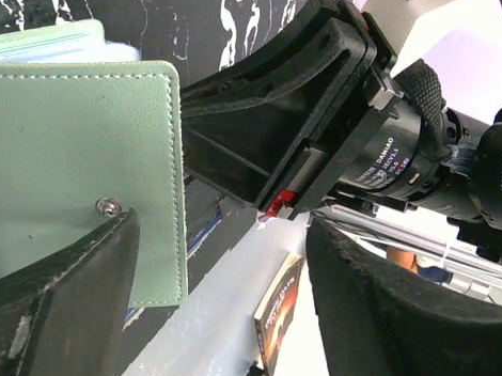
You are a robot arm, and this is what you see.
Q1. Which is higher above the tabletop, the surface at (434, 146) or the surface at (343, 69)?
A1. the surface at (434, 146)

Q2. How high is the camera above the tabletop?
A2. approx. 144 millimetres

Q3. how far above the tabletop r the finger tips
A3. approx. 91 millimetres

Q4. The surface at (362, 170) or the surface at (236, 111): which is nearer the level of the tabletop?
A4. the surface at (236, 111)

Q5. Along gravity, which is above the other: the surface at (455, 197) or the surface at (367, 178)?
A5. the surface at (455, 197)

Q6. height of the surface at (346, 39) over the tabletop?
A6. approx. 108 millimetres

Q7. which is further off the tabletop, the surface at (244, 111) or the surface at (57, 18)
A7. the surface at (244, 111)

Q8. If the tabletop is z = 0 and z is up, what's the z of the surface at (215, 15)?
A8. approx. 0 millimetres

